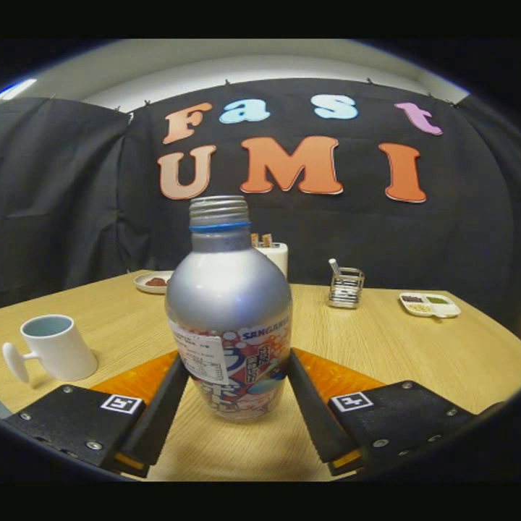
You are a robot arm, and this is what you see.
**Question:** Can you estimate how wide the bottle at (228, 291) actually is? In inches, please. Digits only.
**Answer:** 2.4

